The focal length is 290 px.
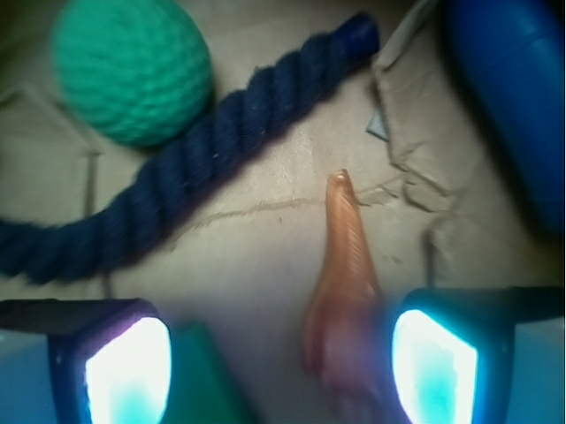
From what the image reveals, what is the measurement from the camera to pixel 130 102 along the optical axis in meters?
0.068

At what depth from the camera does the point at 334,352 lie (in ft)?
0.291

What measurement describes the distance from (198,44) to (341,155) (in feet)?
0.178

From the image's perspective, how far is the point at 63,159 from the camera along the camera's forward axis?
97mm

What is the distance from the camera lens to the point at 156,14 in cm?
6.5

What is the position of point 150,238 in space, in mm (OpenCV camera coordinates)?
(-36, 7, 87)

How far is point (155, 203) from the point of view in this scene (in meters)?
0.081

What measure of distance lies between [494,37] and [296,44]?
58 mm

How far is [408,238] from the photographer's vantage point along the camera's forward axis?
0.094m

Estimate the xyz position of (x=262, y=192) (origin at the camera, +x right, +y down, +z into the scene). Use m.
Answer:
(-0.002, -0.008, 0.097)

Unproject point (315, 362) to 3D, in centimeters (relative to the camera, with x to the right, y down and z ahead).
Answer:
(1.5, 4.6, 9.1)

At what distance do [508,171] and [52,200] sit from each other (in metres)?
0.155

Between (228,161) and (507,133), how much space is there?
3.17 inches

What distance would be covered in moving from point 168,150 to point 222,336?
2.39 inches

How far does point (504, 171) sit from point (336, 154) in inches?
2.22

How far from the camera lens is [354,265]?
0.299 feet

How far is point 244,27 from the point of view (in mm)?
97

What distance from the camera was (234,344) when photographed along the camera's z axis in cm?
9.5
